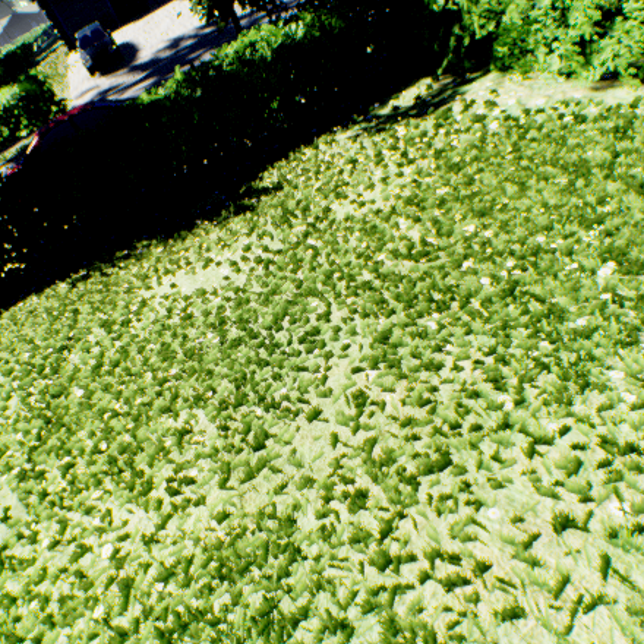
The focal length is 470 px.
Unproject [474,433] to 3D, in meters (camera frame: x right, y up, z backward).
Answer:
(0.78, -0.59, -2.50)

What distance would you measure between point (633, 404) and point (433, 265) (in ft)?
6.49

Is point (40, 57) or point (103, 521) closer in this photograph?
point (103, 521)

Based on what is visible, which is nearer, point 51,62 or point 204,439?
point 204,439

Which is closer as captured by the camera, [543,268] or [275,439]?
[275,439]

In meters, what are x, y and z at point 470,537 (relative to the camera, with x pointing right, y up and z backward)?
(0.62, -0.92, -2.03)

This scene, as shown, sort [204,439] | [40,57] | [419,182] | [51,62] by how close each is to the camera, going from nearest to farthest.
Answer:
[204,439] < [419,182] < [51,62] < [40,57]

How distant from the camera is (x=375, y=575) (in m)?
2.06

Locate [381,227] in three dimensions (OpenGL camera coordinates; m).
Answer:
(0.58, 0.95, -4.90)

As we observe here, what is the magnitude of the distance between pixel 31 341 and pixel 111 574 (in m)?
4.83

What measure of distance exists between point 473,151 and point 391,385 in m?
3.41

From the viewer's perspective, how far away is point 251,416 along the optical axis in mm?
3350

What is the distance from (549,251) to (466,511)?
2.26 metres

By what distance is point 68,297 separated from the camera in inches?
280

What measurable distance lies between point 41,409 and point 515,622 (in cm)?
459

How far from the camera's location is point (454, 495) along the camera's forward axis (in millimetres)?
2235

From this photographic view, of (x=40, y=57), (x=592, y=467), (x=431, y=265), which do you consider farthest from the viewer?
(x=40, y=57)

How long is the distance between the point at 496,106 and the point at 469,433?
198 inches

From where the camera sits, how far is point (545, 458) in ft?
7.38

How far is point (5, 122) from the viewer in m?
20.1

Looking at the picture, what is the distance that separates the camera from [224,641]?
2034 millimetres

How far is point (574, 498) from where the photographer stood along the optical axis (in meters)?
2.12

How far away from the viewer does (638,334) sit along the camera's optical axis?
2866mm
